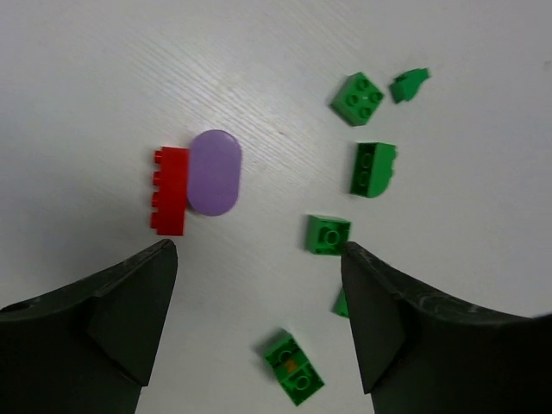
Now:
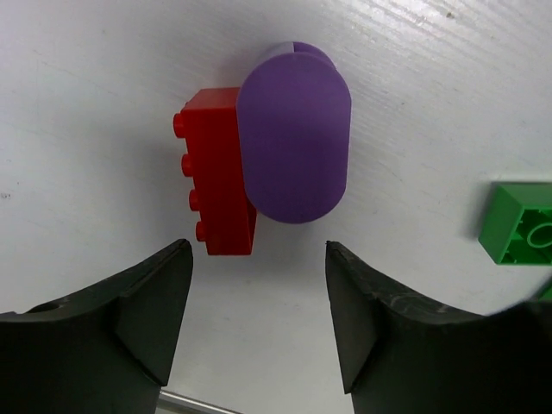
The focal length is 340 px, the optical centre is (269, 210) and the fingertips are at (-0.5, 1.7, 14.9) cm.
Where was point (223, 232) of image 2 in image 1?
[169, 221]
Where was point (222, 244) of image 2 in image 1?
[167, 228]
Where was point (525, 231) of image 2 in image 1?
[323, 235]
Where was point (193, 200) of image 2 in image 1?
[155, 200]
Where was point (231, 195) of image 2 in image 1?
[178, 198]
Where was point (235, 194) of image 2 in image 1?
[180, 197]
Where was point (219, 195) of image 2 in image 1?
[171, 197]
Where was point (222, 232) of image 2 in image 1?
[169, 221]
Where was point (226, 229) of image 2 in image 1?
[171, 219]
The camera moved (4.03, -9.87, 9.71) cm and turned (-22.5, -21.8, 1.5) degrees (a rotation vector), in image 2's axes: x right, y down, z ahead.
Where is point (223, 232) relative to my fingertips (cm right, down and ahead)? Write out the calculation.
Same point in image 1: (169, 221)
Lens distortion: small
Without the rotation = (169, 221) rotated by (22.5, 21.8, -1.5) degrees = (299, 83)
Parallax in y = 83 - 232 = -149 px
Pixels from centre = 83 - 210 = -127 px
Depth = (focal length · move down - pixels from centre · move ahead) / parallax = (340 · (-9.87) - (-127) · 9.71) / (-149) = (-3355.8 - (-1233.17)) / (-149) = -2122.63 / (-149) = 14.2 cm
Right of the camera = (x - centre x) · depth / focal length = (223 - 269) · 14.2 / 340 = -1.9 cm
Down from the camera = (y - centre y) · depth / focal length = (232 - 210) · 14.2 / 340 = 0.9 cm
From the fingertips = (right, down, depth) - fingertips = (-1.9, 0.9, 14.2) - (-0.5, 1.7, 14.9) = (-1.4, -0.8, -0.7) cm
Between the fingers? yes
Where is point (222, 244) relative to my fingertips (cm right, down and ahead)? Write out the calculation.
Same point in image 1: (167, 228)
Lens distortion: small
Without the rotation = (167, 228) rotated by (22.5, 21.8, -1.5) degrees = (298, 91)
Parallax in y = 91 - 244 = -153 px
Pixels from centre = 91 - 210 = -119 px
Depth = (focal length · move down - pixels from centre · move ahead) / parallax = (340 · (-9.87) - (-119) · 9.71) / (-153) = (-3355.8 - (-1155.49)) / (-153) = -2200.31 / (-153) = 14.4 cm
Right of the camera = (x - centre x) · depth / focal length = (222 - 269) · 14.4 / 340 = -2.0 cm
Down from the camera = (y - centre y) · depth / focal length = (244 - 210) · 14.4 / 340 = 1.4 cm
From the fingertips = (right, down, depth) - fingertips = (-2.0, 1.4, 14.4) - (-0.5, 1.7, 14.9) = (-1.5, -0.3, -0.5) cm
Between the fingers? yes
